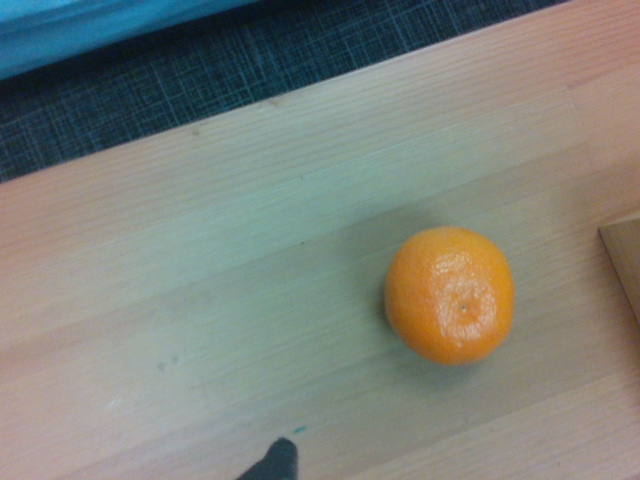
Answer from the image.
The camera sees the point at x=201, y=324 at a depth of 26.7 cm.
The distance from the camera to the point at x=198, y=347 comes out to 26.5 cm.
The camera depth at the point at x=179, y=309 is 26.8 cm.
Between the point at x=188, y=269 and the point at x=474, y=456, the distance is 14.9 cm.
The point at x=130, y=259 lies at roughly 27.0 cm from the camera.
From the viewpoint of this photo, the point at x=474, y=456 is 26.4 cm away.
